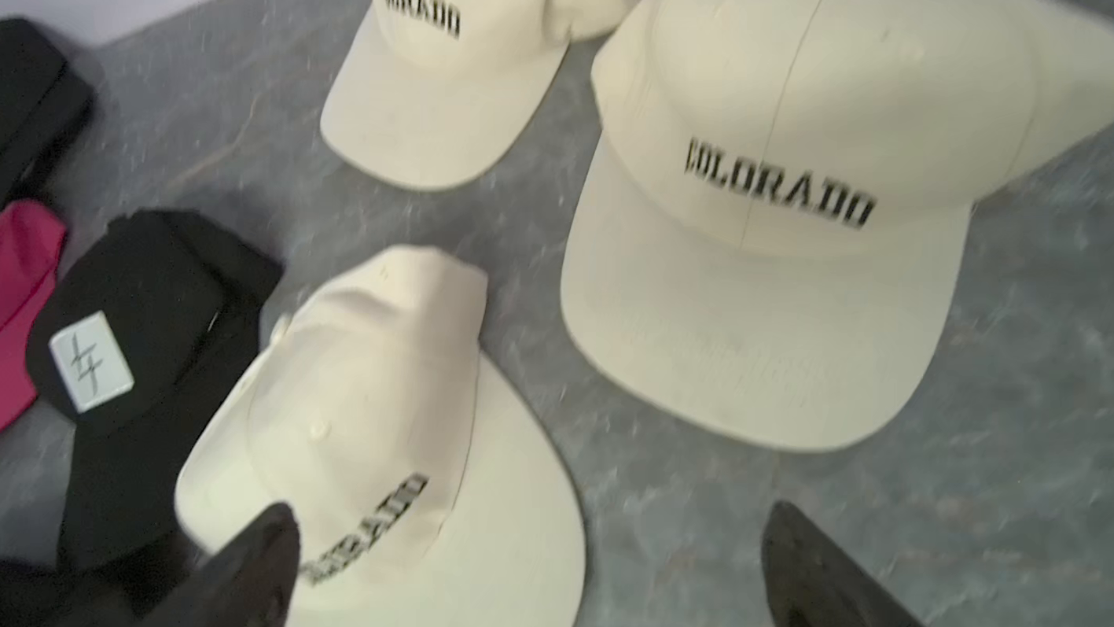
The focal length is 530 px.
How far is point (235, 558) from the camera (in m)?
0.078
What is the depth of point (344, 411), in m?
0.216
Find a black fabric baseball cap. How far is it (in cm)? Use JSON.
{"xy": [150, 311], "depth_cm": 34.7}
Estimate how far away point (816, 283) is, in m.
0.244
